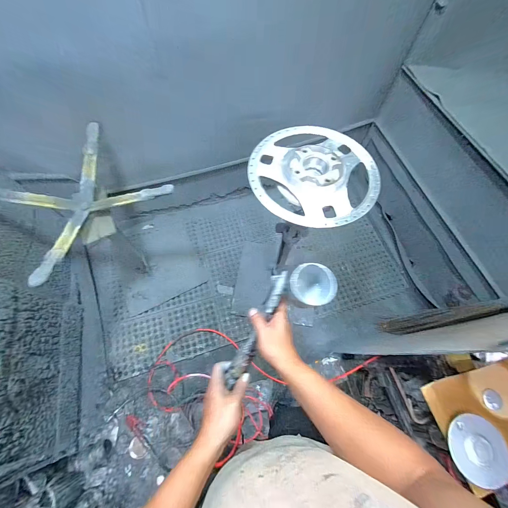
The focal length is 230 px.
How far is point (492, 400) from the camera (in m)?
0.635
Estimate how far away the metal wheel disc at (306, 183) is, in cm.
63.8
